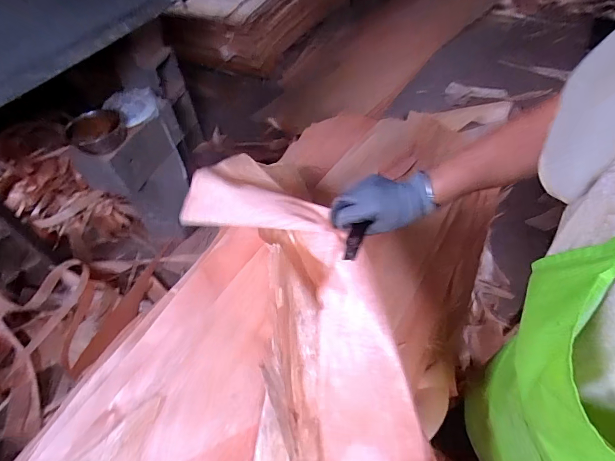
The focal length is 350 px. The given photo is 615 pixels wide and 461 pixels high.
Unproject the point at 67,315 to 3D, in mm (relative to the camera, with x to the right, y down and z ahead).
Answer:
(-928, 328, 1361)

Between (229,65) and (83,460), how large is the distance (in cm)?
235.6

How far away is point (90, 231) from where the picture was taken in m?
1.70

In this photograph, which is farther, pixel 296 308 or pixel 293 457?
pixel 296 308

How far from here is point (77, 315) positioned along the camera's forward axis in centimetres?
136.1

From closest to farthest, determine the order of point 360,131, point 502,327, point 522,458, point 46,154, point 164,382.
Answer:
point 522,458, point 164,382, point 360,131, point 502,327, point 46,154

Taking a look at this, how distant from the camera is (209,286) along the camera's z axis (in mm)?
674

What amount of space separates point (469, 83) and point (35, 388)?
277.1cm

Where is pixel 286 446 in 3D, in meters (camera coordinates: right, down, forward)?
(-0.029, 0.297, 0.484)

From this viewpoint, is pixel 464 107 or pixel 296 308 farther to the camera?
pixel 464 107

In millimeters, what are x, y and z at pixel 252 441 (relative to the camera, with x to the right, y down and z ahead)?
(-80, 308, 514)

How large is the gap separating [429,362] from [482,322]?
2.306 ft

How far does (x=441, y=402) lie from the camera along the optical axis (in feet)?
1.94

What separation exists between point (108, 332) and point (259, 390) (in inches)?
41.35

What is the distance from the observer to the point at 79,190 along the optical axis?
1.68 metres

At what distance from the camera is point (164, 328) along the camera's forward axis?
0.64 metres

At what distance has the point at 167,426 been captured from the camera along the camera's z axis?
521 mm

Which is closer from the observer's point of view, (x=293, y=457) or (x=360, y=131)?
(x=293, y=457)

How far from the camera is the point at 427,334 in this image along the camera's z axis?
0.65 meters

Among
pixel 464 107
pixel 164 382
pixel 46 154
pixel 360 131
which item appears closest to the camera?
pixel 164 382

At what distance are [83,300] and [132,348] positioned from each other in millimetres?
938

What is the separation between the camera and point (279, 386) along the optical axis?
517 mm

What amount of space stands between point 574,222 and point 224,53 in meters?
2.40
